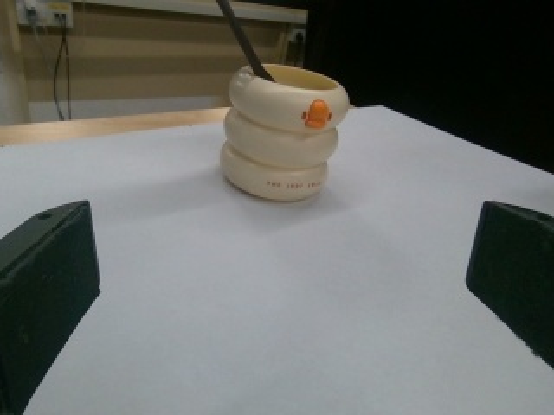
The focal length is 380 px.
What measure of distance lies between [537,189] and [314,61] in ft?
3.99

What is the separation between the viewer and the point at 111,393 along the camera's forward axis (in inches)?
6.42

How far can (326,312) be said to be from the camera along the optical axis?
23.7 cm

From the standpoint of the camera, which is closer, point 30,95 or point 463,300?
point 463,300

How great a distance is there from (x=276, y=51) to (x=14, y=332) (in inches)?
77.61

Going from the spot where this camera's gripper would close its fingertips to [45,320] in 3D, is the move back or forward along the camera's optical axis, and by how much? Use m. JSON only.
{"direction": "back", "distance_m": 0.048}

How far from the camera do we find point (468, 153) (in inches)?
21.66

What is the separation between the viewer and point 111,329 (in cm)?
19.2

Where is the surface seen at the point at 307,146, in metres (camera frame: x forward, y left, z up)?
(0.309, -0.024, 0.050)

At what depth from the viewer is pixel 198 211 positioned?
0.989ft

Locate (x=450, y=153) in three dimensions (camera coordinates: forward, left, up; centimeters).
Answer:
(53.9, -23.8, 7.5)

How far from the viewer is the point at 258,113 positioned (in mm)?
296

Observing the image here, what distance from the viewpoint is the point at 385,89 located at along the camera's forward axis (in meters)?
1.45

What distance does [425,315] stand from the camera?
25.3cm

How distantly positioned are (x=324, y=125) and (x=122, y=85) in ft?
4.74

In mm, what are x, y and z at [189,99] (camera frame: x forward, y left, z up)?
(1722, 409, 505)

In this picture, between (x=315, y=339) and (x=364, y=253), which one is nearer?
(x=315, y=339)

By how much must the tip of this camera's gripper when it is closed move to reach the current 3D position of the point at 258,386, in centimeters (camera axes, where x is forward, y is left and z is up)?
(6.9, 0.8, -8.0)

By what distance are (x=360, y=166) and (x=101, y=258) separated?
0.31 meters

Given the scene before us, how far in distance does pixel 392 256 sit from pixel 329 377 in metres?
0.13

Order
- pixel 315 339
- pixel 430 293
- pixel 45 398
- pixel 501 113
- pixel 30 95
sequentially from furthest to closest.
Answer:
pixel 30 95, pixel 501 113, pixel 430 293, pixel 315 339, pixel 45 398

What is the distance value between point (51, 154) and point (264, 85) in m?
0.21

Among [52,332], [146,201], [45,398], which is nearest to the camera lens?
[52,332]

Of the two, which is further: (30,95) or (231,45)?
(231,45)

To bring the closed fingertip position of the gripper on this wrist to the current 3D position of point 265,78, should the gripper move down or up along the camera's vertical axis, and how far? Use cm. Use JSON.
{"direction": "up", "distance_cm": 11.0}

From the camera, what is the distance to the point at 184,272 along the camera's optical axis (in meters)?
0.24

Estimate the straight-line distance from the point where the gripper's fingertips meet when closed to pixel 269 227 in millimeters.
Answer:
191
